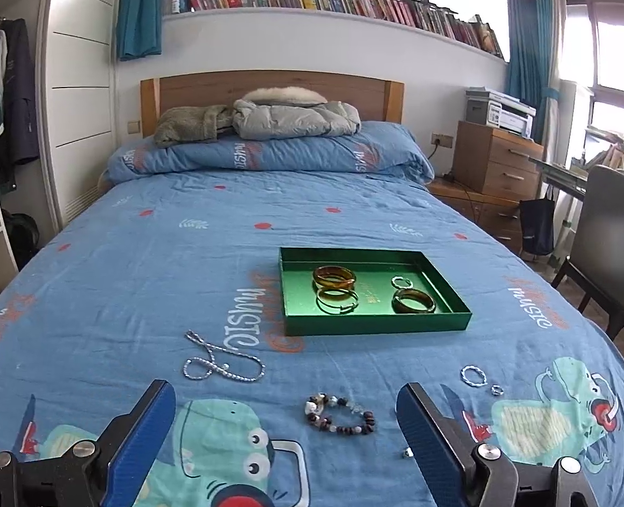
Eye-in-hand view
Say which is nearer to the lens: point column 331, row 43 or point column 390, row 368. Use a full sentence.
The nearer to the camera, of point column 331, row 43 and point column 390, row 368, is point column 390, row 368.
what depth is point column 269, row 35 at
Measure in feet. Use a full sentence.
From where the picture was taken, point column 269, row 35 is about 5.1 ft away.
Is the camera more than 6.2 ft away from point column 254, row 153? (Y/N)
N.
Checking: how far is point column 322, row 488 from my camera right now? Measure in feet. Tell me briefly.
The depth of point column 322, row 488 is 0.8 ft.
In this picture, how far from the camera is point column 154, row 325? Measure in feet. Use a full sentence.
In camera coordinates, point column 154, row 325 has a depth of 1.4 ft.
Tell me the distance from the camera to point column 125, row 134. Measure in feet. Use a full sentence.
The distance from the camera to point column 125, row 134 comes out to 5.5 ft.
